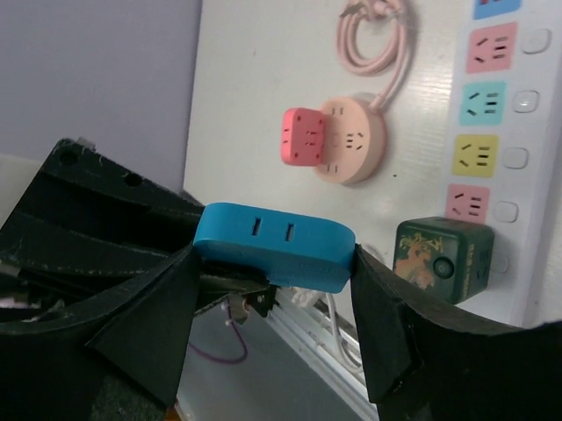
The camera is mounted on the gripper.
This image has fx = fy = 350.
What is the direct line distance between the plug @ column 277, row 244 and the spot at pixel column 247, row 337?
Around 55.7 centimeters.
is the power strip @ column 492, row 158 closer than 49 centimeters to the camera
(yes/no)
Yes.
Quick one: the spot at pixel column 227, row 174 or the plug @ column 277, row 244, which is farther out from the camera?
The spot at pixel column 227, row 174.
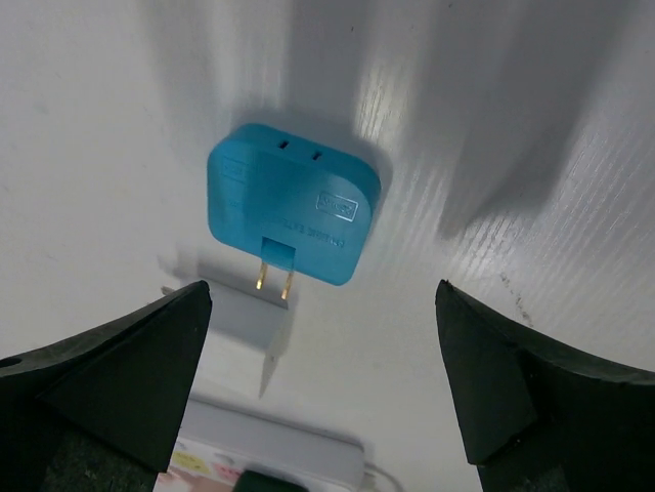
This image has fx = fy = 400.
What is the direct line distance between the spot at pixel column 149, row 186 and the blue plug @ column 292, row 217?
Around 8.0 centimeters.
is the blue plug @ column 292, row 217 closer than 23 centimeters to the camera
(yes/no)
Yes.
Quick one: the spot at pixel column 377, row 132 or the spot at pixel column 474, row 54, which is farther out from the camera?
The spot at pixel column 377, row 132.
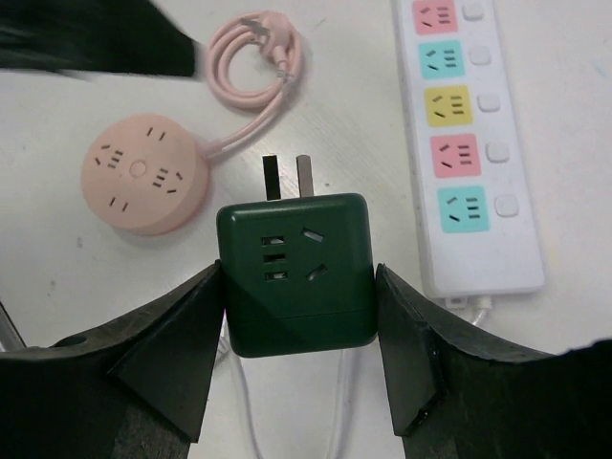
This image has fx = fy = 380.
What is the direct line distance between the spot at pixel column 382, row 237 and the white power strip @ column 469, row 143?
Around 9.7 centimeters.
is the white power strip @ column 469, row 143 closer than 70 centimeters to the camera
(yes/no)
Yes.
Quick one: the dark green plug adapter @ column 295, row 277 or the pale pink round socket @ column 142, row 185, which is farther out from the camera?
The pale pink round socket.
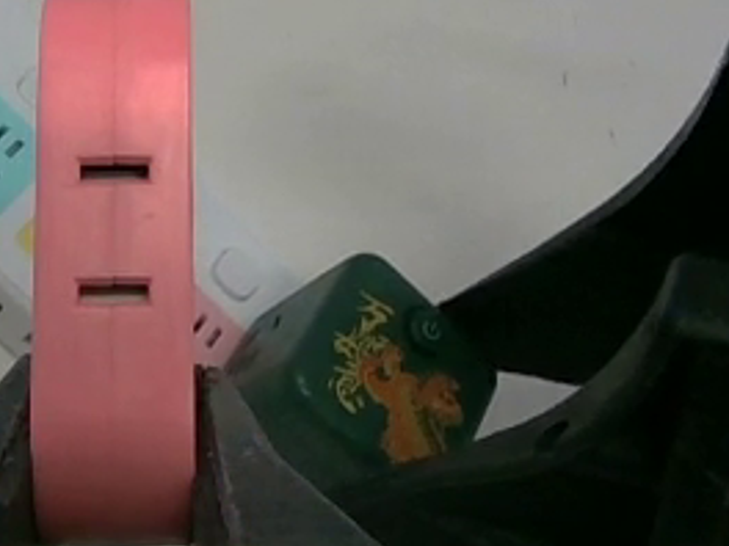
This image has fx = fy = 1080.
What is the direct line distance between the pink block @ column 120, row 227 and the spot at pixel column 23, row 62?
Around 23.9 centimeters.
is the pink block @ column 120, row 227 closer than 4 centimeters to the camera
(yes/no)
No.
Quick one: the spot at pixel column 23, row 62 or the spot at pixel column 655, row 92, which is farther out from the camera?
The spot at pixel column 655, row 92.
